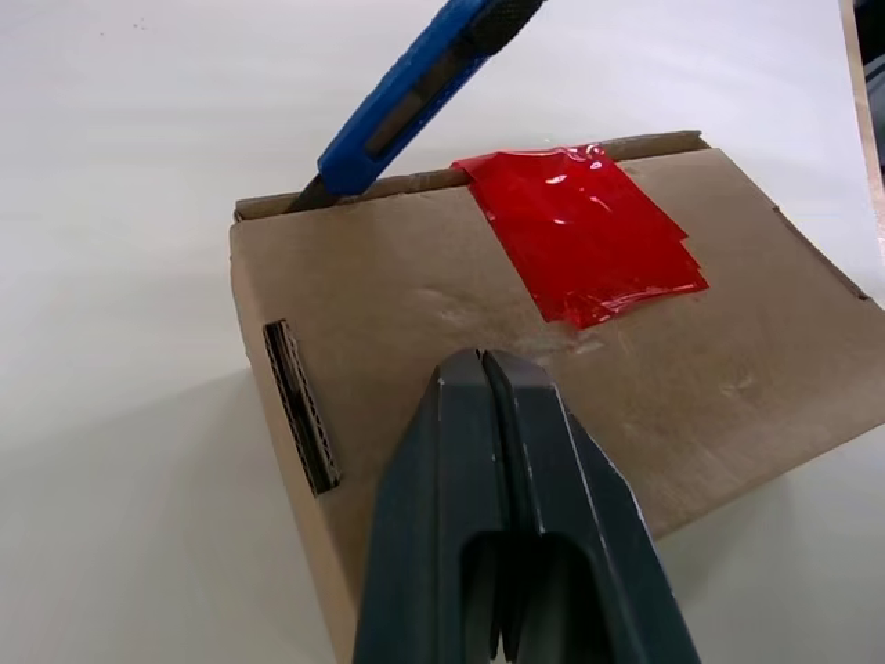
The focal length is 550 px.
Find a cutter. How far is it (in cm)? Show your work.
Pixel: (403, 101)
Edges: (388, 70), (434, 115)
Span in pixels = √((434 − 388)² + (115 − 70)²) = 64 px
Physical span ≈ 1.4 cm
Depth = focal length × physical span ÷ span in pixels = 550 × 1.4 ÷ 64 = 12.0 cm
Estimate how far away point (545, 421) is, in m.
0.069
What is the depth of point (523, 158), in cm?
14.5
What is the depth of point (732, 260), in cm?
13.8
